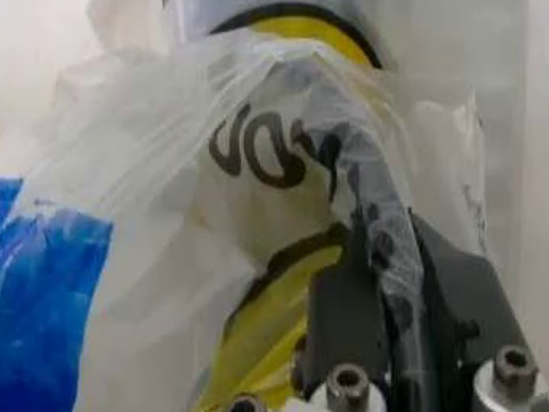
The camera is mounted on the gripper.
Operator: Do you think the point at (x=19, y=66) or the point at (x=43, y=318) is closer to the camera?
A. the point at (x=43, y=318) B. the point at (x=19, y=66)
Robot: A
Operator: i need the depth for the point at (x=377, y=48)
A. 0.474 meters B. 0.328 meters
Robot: B
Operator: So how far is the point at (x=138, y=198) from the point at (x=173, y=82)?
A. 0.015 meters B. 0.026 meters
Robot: B
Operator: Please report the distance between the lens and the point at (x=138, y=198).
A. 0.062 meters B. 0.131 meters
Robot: B
